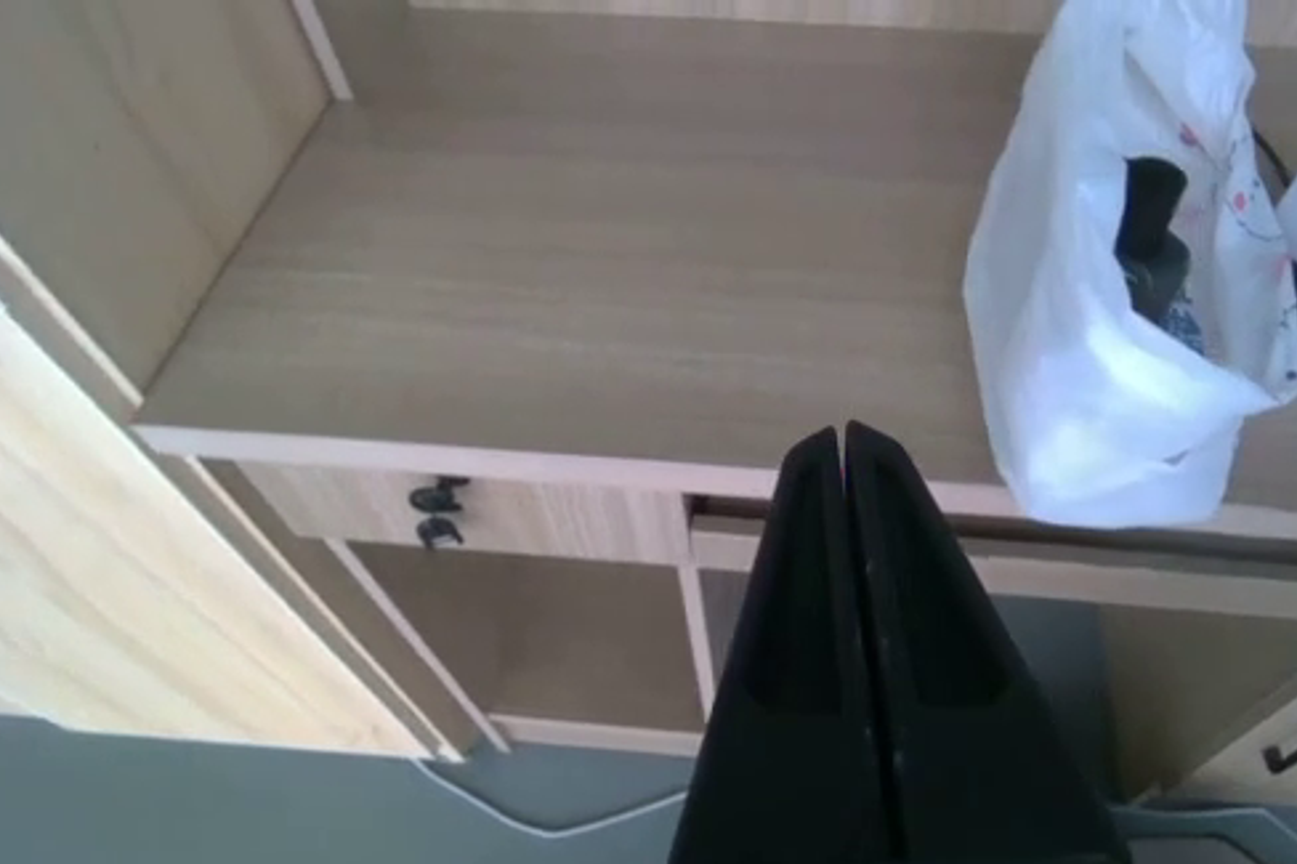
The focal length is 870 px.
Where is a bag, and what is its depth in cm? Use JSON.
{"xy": [1117, 397], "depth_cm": 39.2}
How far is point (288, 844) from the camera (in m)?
1.083
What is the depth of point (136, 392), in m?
0.516
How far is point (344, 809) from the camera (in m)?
1.107
